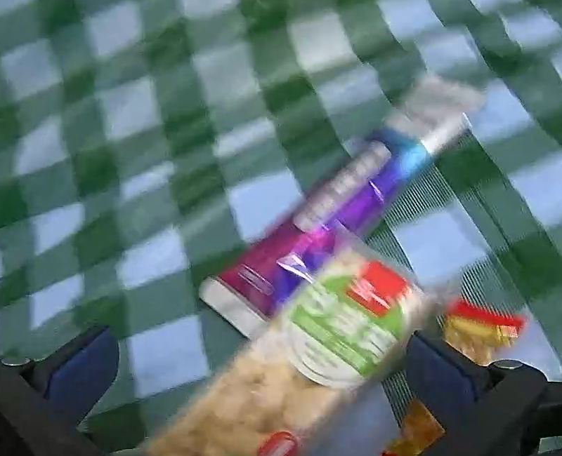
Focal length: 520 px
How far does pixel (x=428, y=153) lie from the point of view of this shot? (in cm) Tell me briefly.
The distance from the camera to pixel (x=428, y=153) is 23.1 cm.
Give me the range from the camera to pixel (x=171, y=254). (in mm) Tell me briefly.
Seen from the camera, pixel (x=171, y=254) lies at a depth of 247 mm.
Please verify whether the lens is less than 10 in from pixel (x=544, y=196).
Yes
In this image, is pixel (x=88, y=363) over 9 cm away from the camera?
Yes
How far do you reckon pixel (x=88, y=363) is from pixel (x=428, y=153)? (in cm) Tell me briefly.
The segment joining pixel (x=88, y=363) and pixel (x=428, y=153) has a length of 17.4 cm.
